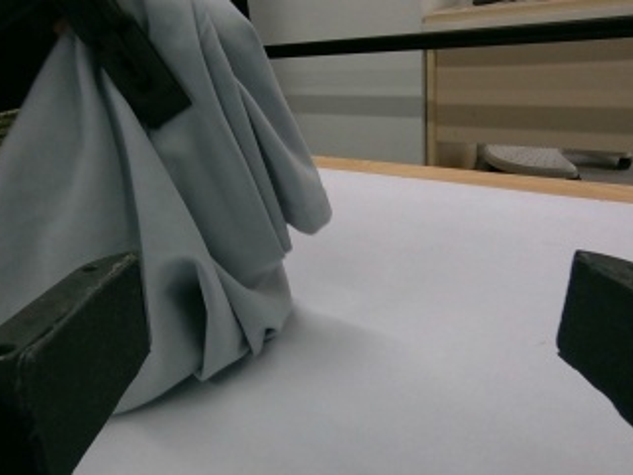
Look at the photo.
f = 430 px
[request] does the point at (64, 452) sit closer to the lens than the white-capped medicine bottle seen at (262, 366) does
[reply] The camera can't see the white-capped medicine bottle from here.
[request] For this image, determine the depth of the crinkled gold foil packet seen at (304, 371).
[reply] I don't see any crinkled gold foil packet in this image.
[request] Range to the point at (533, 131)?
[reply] Along the camera's viewing axis, the point at (533, 131) is 54.4 in out.
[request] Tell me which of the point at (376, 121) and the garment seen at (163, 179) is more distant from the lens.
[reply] When the point at (376, 121) and the garment seen at (163, 179) are compared by camera distance, the farther is the point at (376, 121).
